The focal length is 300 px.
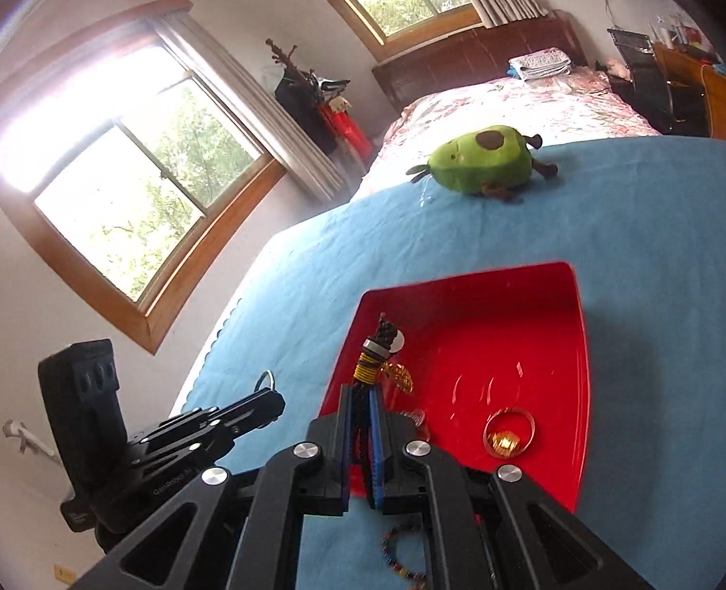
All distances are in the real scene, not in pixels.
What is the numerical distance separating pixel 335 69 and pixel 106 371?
305.8cm

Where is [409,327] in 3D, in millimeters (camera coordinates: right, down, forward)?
(61, 43, 390)

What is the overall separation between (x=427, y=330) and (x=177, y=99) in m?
2.189

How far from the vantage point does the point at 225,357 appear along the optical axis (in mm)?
642

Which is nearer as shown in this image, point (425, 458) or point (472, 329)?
point (425, 458)

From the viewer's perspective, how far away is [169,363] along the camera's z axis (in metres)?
1.236

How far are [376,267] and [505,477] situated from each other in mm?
469

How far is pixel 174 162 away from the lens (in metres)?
1.435

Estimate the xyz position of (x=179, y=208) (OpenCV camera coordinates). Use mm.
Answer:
(-1082, -532, 1467)

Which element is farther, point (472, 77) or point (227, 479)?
point (472, 77)

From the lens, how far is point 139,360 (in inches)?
44.10

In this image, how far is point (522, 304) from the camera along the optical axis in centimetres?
29.5

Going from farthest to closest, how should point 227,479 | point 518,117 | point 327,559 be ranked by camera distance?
point 518,117
point 327,559
point 227,479

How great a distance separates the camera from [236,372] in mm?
569

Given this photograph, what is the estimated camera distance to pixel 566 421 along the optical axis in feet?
0.669

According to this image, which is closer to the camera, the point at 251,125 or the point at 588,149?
the point at 588,149

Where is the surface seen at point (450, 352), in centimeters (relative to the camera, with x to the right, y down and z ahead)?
(10.2, 6.5, 32.9)

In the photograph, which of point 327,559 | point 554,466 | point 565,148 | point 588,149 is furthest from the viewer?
point 565,148

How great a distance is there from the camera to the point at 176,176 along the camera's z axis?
1453 millimetres

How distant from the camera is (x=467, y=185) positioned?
18.18 inches

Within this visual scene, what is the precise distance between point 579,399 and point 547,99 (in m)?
1.906

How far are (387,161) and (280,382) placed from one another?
1700mm

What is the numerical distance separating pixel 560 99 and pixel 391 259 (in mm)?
1738
